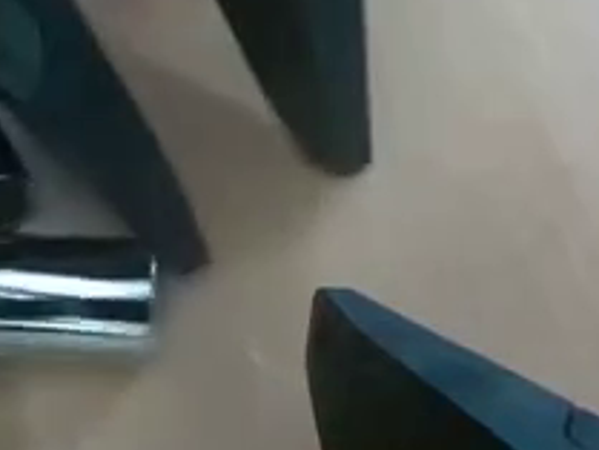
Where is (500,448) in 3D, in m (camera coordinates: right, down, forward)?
(0.014, 0.016, 0.075)

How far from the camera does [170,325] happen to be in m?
0.129

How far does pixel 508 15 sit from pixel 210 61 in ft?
0.164

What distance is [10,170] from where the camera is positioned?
0.411ft

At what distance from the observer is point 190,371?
0.415 ft

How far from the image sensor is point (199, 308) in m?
0.131

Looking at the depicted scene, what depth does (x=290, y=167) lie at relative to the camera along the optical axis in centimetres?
14.4

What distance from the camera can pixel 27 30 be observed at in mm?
103

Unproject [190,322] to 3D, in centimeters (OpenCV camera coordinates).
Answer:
(-1.5, 1.3, 13.0)

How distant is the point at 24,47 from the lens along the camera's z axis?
0.103m

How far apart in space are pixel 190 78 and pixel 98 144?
4.0cm

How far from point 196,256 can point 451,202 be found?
40mm

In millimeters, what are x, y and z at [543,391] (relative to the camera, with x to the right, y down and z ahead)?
(20, 14, 87)

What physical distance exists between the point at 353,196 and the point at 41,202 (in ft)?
0.151

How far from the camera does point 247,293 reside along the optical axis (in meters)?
0.133

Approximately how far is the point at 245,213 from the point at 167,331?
0.022 meters

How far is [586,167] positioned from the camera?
0.496 feet
